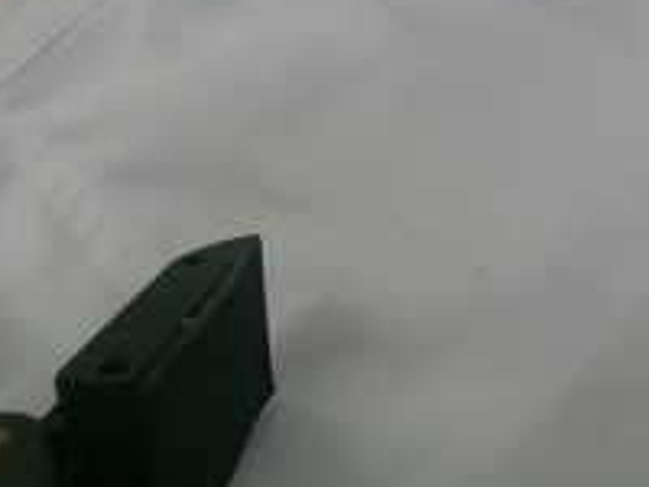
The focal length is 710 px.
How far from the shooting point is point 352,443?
106 millimetres

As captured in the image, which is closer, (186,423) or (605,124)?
(186,423)

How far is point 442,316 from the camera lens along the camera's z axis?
112 mm

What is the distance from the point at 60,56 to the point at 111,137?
2.5cm

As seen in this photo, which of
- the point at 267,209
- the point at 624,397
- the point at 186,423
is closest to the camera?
the point at 186,423

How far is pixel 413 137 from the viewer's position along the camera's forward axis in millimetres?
126

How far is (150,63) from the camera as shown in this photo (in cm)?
14.6

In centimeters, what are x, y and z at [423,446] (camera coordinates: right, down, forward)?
(1.5, 3.0, 10.3)

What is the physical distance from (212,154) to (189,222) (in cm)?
1.4

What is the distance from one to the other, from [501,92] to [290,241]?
47 mm

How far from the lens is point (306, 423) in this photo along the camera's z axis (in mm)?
109

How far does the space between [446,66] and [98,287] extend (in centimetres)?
7.2

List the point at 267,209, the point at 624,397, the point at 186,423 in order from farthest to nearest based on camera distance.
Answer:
the point at 267,209 > the point at 624,397 > the point at 186,423

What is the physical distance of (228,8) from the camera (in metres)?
0.15

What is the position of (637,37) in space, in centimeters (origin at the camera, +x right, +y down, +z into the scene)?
(5.9, -3.9, 12.6)

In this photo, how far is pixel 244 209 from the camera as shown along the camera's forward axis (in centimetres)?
12.5

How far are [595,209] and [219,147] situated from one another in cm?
6.7

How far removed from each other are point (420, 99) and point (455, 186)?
0.02m

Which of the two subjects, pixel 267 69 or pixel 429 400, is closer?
pixel 429 400

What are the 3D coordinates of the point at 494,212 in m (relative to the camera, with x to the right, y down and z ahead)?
(0.029, -0.005, 0.117)

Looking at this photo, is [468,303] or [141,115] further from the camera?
[141,115]

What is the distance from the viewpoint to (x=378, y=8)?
0.14 m

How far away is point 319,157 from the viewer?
0.419 feet
